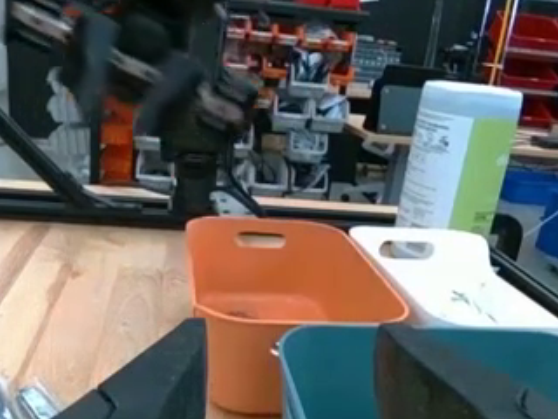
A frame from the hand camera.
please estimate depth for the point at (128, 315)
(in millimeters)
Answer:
489 mm or so.
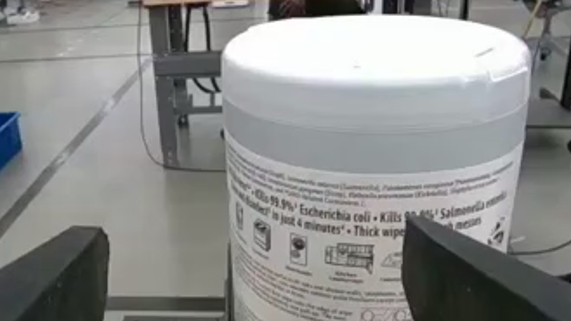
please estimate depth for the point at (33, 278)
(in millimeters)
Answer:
74 mm or so.
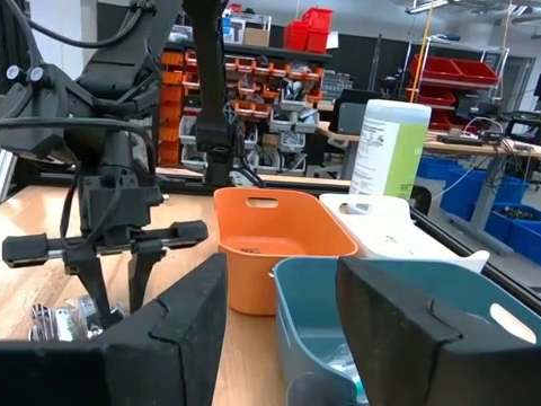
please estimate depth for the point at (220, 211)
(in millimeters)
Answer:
517 mm or so.
